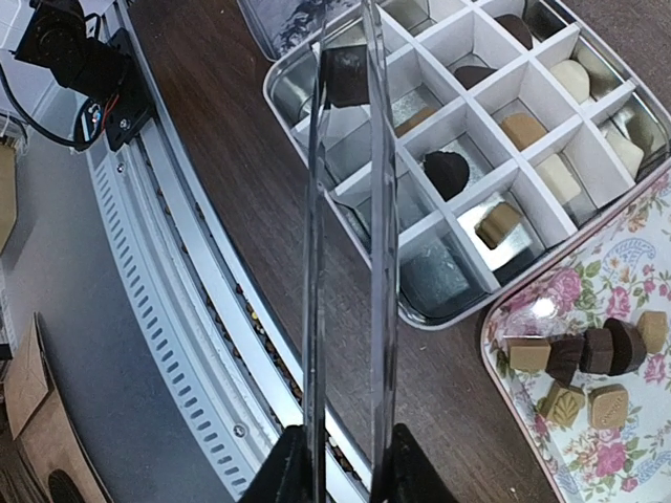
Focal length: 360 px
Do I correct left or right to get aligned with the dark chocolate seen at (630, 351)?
Hmm, right.
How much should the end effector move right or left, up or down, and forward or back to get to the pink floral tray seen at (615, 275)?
163 millimeters right, 5 millimeters up and 86 millimeters forward.
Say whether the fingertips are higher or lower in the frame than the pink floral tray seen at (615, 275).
In the frame, the fingertips appear lower than the pink floral tray seen at (615, 275).
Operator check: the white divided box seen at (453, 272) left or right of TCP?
Right!
